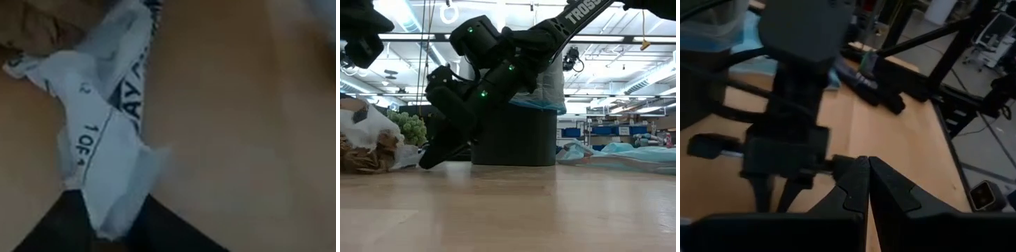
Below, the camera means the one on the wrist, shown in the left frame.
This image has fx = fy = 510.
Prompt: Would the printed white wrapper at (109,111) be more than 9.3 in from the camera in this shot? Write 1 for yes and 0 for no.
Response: 0

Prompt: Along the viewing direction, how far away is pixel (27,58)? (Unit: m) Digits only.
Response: 0.119

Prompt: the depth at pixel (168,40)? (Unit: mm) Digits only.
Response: 136

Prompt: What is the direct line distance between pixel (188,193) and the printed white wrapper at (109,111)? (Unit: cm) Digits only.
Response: 3.0

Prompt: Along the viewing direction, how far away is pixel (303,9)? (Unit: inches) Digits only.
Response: 5.6

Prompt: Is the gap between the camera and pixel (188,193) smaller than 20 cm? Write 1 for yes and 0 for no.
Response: 1

